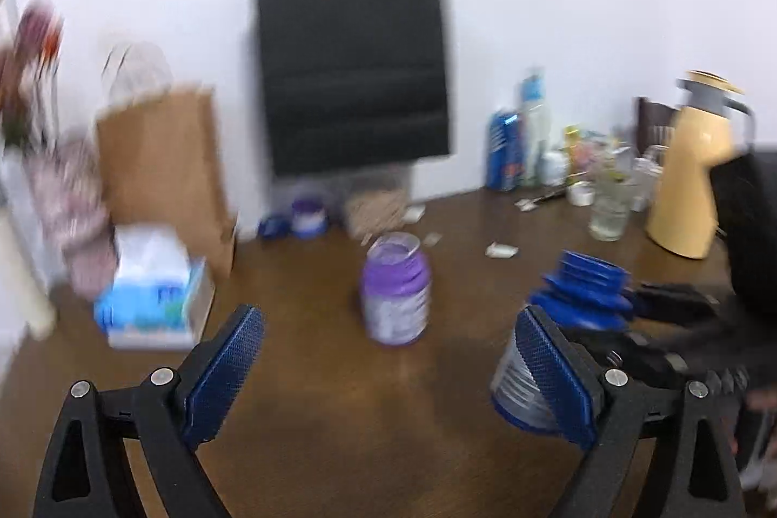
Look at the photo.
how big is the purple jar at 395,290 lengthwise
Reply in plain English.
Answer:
Maybe 4.4 inches.
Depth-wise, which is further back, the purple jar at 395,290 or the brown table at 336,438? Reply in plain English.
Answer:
The purple jar, it's more distant.
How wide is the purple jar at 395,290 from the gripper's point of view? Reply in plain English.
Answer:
Around 2.5 inches across.
